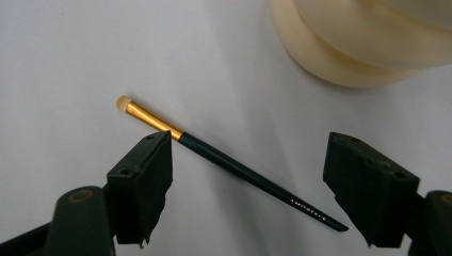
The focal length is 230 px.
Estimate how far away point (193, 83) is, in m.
0.140
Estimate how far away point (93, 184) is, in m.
0.138
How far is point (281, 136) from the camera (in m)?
0.138
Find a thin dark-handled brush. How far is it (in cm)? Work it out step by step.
Pixel: (229, 162)
Edge pixels: (117, 99), (341, 231)
Apparent size = √((341 - 117)² + (231 - 99)²) = 260 px
True size ≈ 15.2 cm
Depth = focal length · true size / apparent size = 230 · 15.2 / 260 = 13.4 cm
